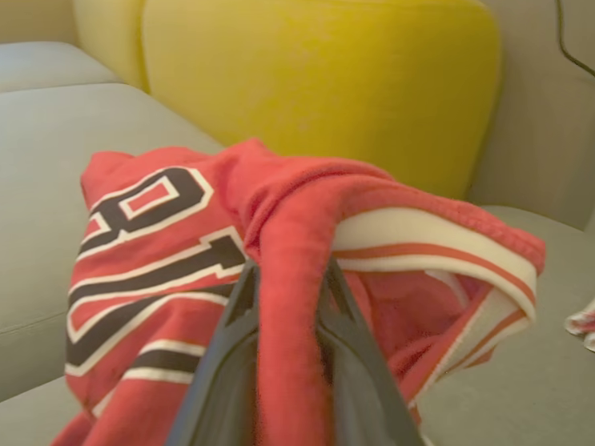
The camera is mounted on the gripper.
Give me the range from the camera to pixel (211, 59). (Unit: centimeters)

94.5

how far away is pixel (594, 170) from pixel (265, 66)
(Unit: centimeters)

64.4

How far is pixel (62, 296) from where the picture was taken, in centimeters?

45.8

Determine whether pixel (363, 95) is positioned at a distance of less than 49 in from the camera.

yes

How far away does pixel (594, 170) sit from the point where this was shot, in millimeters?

718

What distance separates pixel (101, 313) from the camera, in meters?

0.111

